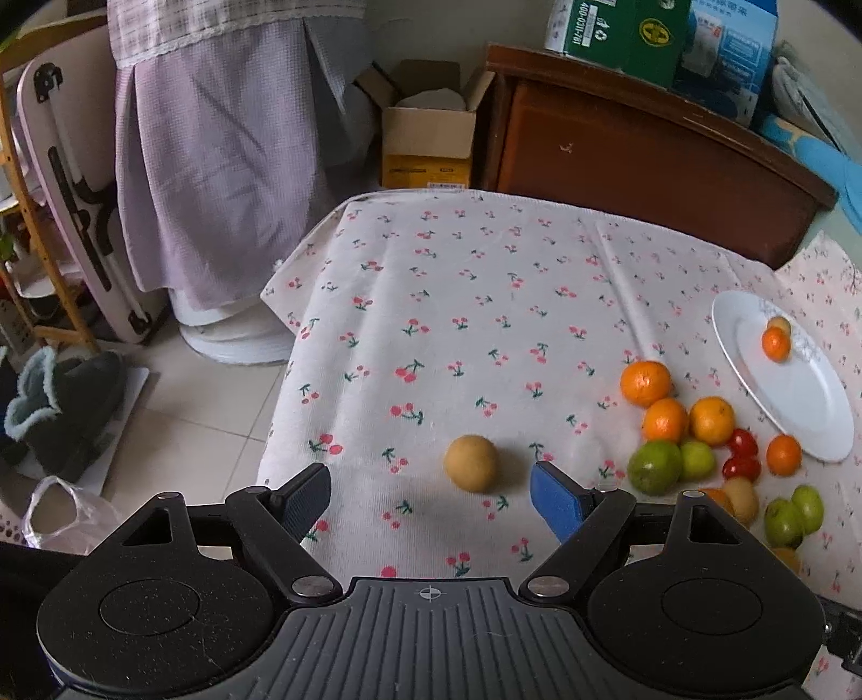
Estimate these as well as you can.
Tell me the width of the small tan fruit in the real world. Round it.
~3 centimetres
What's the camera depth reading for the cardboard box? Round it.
~46 centimetres
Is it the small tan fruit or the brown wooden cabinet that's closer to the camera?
the small tan fruit
